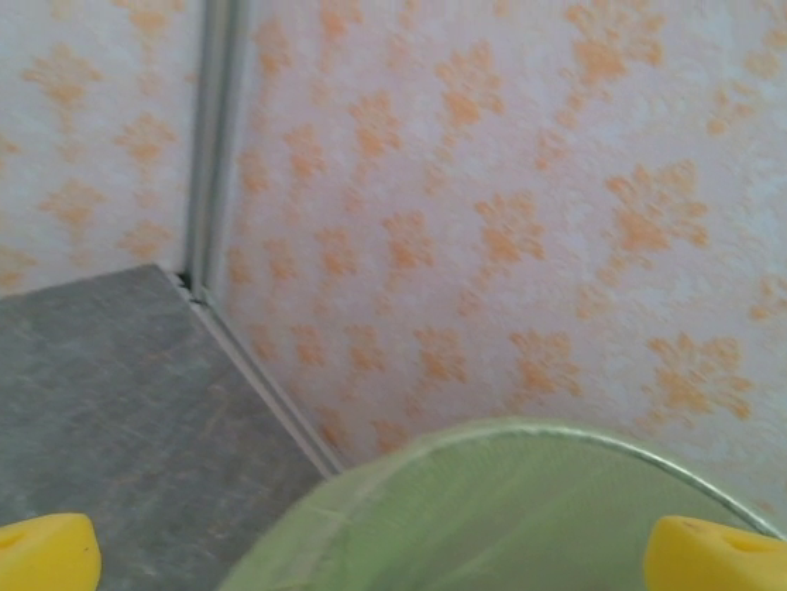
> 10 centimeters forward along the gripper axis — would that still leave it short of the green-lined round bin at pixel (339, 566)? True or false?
False
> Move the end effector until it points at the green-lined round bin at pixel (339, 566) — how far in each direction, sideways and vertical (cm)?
1.1 centimeters left; 8.3 centimeters down
